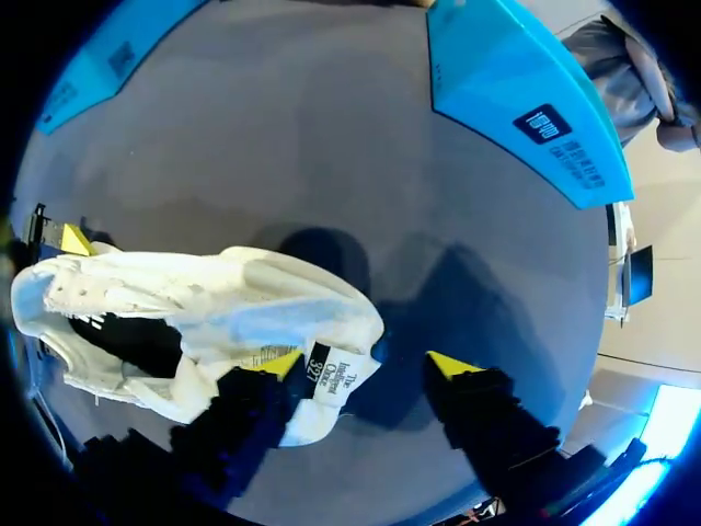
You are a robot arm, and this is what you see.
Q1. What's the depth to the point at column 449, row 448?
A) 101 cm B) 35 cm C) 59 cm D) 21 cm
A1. D

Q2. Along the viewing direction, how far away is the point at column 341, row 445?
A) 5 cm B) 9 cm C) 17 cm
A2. C

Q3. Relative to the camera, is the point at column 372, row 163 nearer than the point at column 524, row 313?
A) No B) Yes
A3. B

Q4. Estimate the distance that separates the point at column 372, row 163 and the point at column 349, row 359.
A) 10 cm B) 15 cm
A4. B

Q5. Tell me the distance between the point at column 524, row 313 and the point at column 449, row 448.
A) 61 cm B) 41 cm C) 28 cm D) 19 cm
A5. D

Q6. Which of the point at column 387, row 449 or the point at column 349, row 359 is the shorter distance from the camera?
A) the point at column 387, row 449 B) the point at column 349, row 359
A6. B

